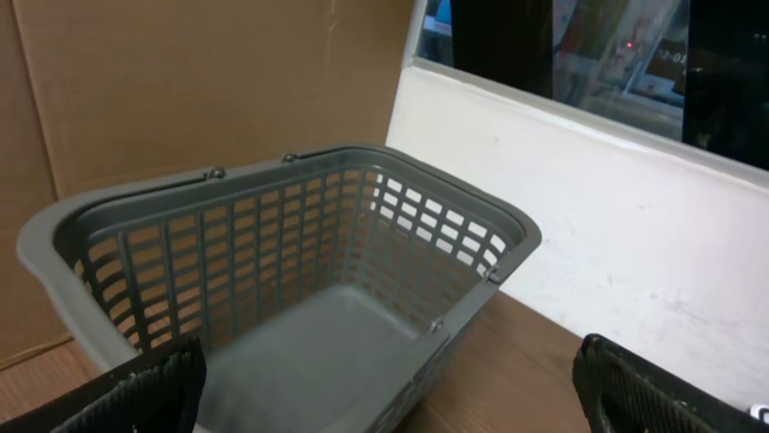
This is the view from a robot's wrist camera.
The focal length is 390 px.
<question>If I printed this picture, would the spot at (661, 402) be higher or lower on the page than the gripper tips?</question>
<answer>lower</answer>
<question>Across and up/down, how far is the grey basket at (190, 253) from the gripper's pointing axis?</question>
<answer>20.4 cm to the left, 13.8 cm down</answer>
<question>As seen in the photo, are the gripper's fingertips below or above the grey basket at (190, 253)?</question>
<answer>below</answer>
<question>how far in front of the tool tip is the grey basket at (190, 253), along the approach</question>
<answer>27.3 cm</answer>
